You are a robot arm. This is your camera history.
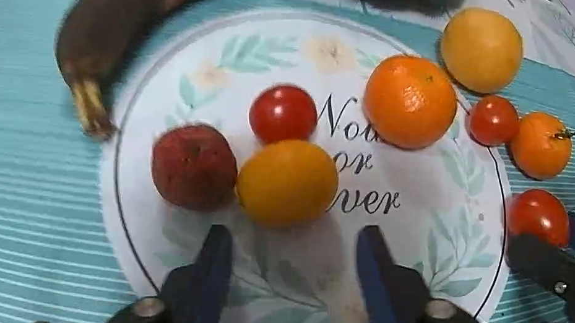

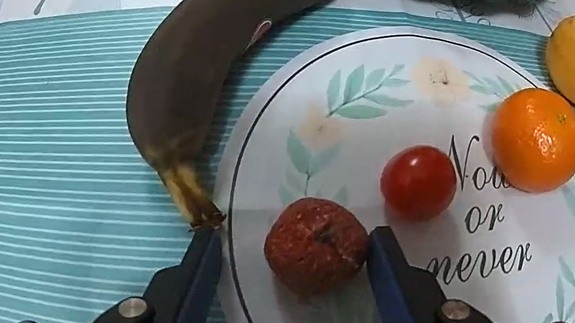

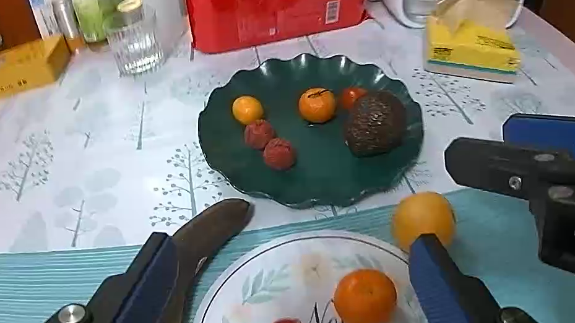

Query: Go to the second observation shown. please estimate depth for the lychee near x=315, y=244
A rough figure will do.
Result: around 4 inches
